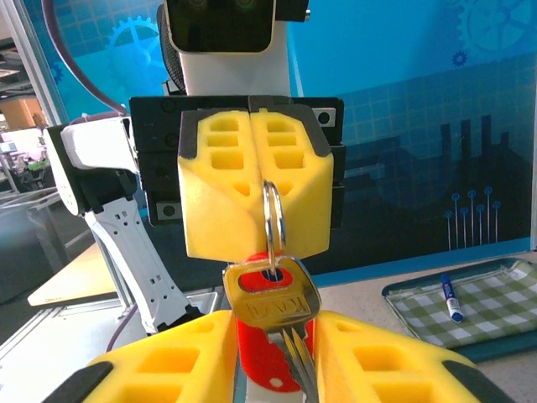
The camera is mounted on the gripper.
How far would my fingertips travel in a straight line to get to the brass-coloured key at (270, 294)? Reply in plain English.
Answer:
The distance separating the brass-coloured key at (270, 294) from the fingertips is 0.015 m.
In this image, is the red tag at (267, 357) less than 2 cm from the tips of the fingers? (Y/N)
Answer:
Y
